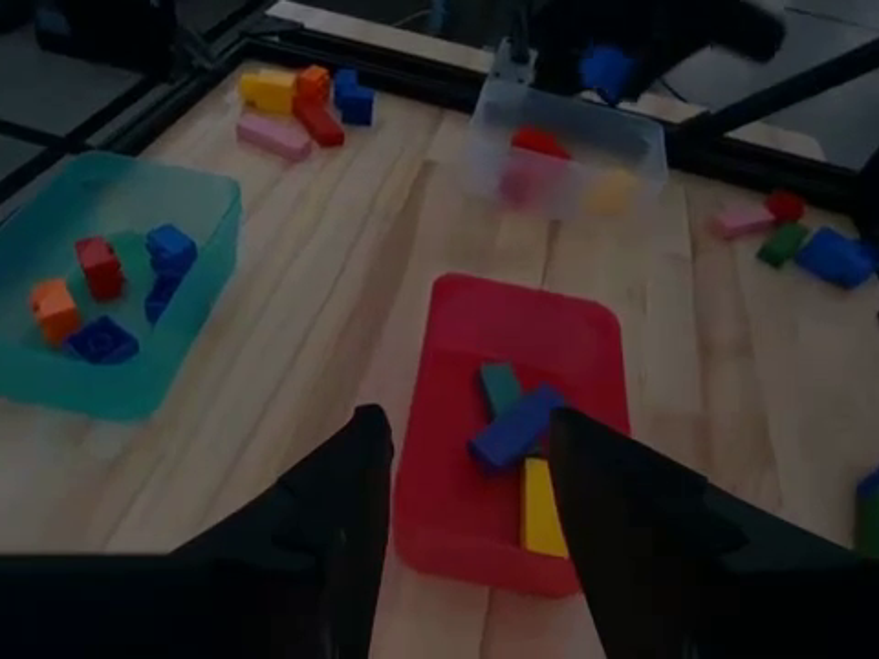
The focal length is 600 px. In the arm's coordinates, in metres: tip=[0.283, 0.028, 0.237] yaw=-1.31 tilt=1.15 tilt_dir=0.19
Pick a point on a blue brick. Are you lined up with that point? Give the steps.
Blue brick: pixel (504, 442)
Going straight down, the gripper lands: below the image
Offset right in the image ≈ 0.074 m
Offset up in the image ≈ 0.151 m
Image right, in the arm's axes = (cos(yaw), sin(yaw)) = (cos(-1.31), sin(-1.31)) = (0.258, -0.966)
Image up, in the arm's axes = (-sin(yaw), cos(yaw)) = (0.966, 0.258)
Move = offset right * image right + offset up * image up = 0.074 * (0.258, -0.966) + 0.151 * (0.966, 0.258) = (0.165, -0.033) m
Goal = tip + move = (0.283, 0.028) + (0.165, -0.033) = (0.448, -0.005) m
Distance to move = sqrt(0.165^2 + (-0.033)^2) = 0.168 m
Lined up (within 0.02 m)? 0.168 >= 0.02, so no
